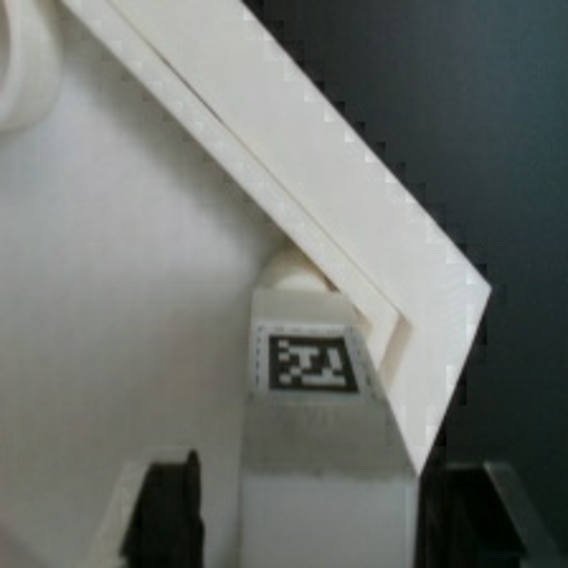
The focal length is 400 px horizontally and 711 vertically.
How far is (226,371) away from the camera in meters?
0.161

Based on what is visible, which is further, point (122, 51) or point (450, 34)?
point (450, 34)

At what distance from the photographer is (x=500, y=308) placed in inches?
6.60

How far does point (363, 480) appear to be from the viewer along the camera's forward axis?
7.0 cm

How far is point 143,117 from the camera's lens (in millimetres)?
146

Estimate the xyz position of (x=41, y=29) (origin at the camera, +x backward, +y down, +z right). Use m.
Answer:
(-0.128, -0.045, -0.078)

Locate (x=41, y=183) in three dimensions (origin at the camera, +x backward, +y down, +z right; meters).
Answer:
(-0.147, -0.020, -0.090)

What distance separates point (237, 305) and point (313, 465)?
9.2 cm

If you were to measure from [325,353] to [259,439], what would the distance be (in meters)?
0.032

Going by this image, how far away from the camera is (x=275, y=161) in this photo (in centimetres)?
12.6

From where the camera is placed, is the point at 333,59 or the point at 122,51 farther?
the point at 333,59

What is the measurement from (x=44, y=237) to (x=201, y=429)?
0.072 meters

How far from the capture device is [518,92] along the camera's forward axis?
157mm

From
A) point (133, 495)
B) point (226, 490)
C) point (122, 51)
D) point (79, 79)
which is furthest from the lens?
point (226, 490)

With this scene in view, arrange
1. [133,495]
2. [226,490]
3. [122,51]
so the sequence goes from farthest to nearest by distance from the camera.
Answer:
[226,490], [122,51], [133,495]

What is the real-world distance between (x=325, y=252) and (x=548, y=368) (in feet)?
0.364

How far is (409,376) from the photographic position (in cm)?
13.8

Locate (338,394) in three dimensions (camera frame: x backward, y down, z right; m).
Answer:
(-0.088, 0.014, 0.011)

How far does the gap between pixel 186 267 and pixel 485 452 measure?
13.5 cm

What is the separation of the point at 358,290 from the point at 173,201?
2.81 inches

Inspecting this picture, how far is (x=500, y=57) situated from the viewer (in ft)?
0.507

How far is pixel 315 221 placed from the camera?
0.426ft

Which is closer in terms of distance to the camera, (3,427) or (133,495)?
(133,495)
